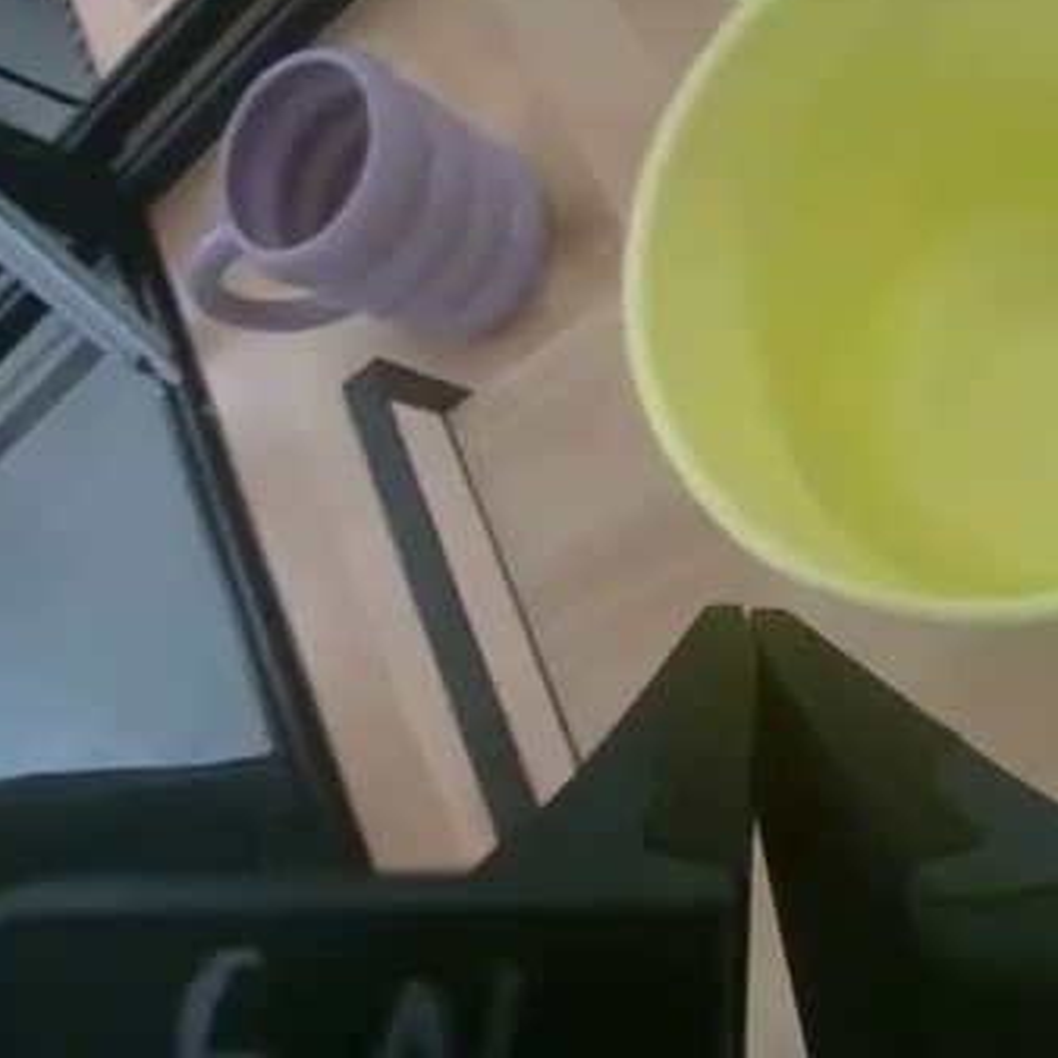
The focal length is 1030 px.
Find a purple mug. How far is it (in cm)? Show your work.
Location: (387, 215)
Edges: (222, 166), (540, 262)
Apparent size = sqrt((540 - 222)^2 + (262 - 166)^2) = 332 px
Physical size ≈ 12.6 cm
Distance from the camera = focal length * physical size / apparent size = 1030 * 12.6 / 332 = 39.1 cm
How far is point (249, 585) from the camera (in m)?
0.494
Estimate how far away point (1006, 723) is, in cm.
19.5
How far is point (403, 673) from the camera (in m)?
0.451
